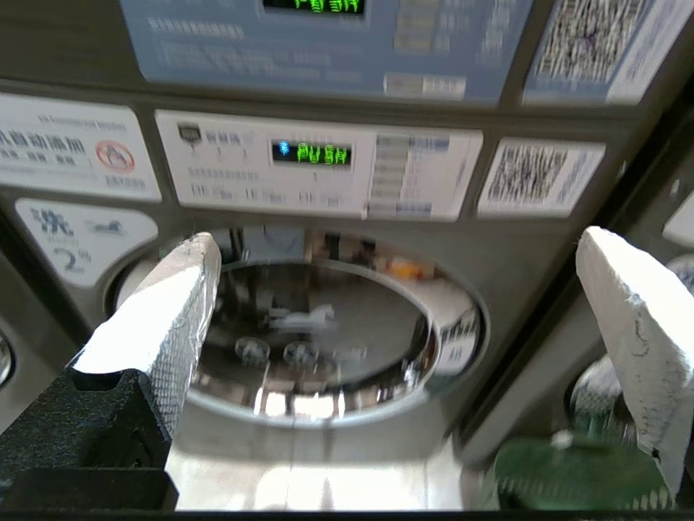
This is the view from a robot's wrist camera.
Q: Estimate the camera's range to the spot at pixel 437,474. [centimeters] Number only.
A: 115.1
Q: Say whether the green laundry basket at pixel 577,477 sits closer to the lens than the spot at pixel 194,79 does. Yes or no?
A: No
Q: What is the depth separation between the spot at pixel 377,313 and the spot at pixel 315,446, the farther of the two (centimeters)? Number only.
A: 38.9
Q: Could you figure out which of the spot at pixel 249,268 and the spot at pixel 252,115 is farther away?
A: spot at pixel 249,268
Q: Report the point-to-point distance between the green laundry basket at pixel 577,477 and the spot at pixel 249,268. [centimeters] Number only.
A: 81.2
